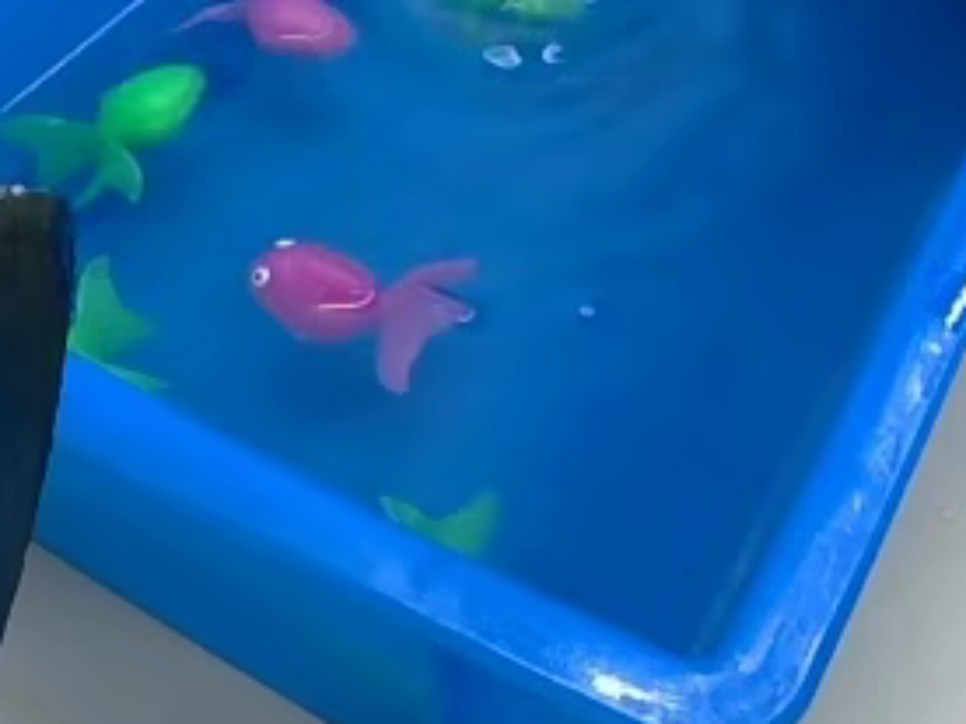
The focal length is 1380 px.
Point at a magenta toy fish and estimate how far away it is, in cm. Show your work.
Pixel: (323, 292)
Edge pixels: (267, 309), (448, 328)
Apparent size = sqrt((448 - 267)**2 + (328 - 309)**2) = 182 px
True size ~ 3.1 cm
Distance from the camera = focal length * true size / apparent size = 1380 * 3.1 / 182 = 23.5 cm
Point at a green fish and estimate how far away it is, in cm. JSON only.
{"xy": [145, 113], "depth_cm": 26.4}
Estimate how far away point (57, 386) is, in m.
0.096
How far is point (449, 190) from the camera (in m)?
0.260
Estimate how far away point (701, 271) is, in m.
0.248
